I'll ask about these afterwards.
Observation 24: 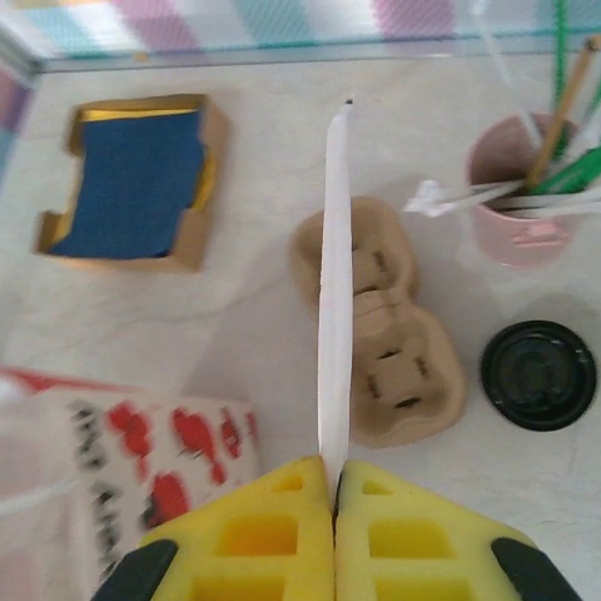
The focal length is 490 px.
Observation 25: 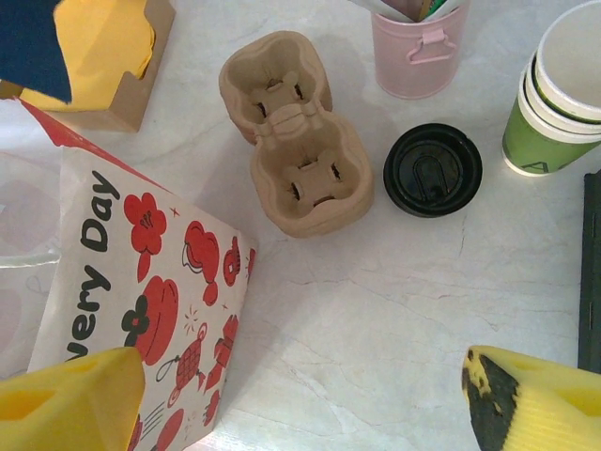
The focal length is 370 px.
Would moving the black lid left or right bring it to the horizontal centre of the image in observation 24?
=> left
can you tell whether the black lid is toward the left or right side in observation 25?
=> right
